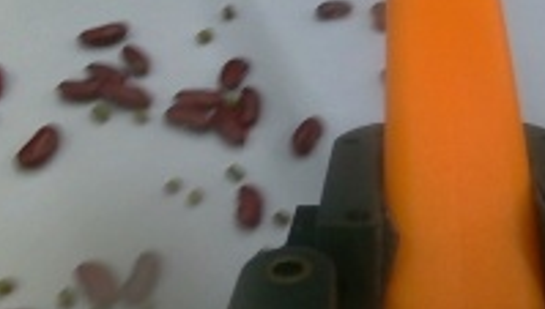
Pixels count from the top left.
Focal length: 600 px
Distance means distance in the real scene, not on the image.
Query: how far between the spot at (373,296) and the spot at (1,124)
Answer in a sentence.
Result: Taking depth into account, the spot at (373,296) and the spot at (1,124) are 6.6in apart.
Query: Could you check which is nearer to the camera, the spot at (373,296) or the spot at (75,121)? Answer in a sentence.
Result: Looking at the spot at (373,296) and the spot at (75,121), what sits nearer the lens is the spot at (373,296).
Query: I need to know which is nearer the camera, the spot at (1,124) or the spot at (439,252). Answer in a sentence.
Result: Between the spot at (1,124) and the spot at (439,252), the one more in the foreground is the spot at (439,252).
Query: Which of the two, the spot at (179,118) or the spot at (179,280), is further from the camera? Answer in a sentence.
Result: As for the spot at (179,118) and the spot at (179,280), the farther away is the spot at (179,118).
